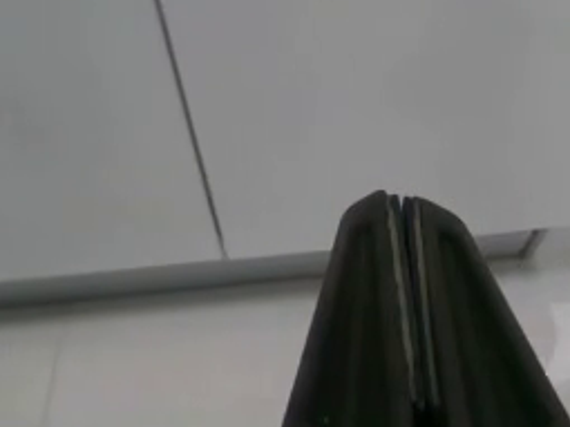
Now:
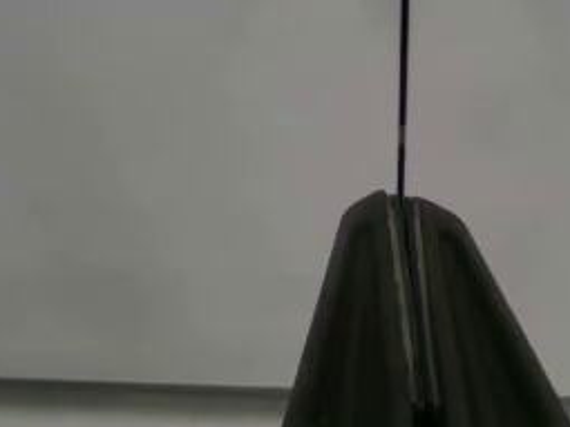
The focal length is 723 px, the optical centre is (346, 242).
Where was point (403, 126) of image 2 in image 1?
out of view
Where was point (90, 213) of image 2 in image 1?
out of view
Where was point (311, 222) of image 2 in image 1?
[104, 92]
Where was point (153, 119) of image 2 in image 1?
out of view
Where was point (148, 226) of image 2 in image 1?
out of view
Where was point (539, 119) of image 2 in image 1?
out of view
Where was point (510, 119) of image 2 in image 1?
out of view
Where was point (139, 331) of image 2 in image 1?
out of view
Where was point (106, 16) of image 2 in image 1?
out of view
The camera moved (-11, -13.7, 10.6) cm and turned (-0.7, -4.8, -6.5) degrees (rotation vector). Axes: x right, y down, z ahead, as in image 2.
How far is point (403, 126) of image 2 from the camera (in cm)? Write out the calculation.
In image 1: out of view, so can't triangulate
Depth by eye ≈ 42.2 cm
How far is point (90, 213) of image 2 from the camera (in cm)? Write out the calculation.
In image 1: out of view, so can't triangulate
Depth by eye ≈ 49.3 cm
